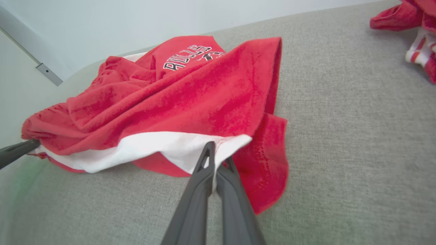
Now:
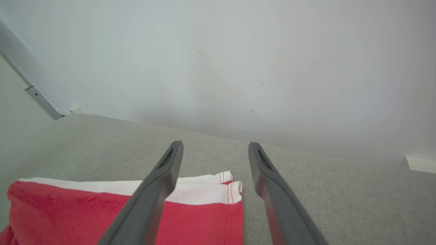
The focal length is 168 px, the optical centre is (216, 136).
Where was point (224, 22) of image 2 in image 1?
out of view
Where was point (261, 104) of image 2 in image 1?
[258, 17]
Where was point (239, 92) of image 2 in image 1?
[236, 10]
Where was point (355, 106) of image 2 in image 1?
out of view
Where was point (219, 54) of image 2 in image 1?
out of view
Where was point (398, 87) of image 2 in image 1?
out of view
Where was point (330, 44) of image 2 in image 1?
out of view
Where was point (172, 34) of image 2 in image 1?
out of view
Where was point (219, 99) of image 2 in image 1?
[218, 25]
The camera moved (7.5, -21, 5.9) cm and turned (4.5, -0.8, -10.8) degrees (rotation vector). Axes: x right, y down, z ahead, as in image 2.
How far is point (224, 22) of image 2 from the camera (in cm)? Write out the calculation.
In image 1: out of view, so can't triangulate
Depth ≈ 38.3 cm
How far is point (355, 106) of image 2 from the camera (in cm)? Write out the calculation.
In image 1: out of view, so can't triangulate
Depth ≈ 37.3 cm
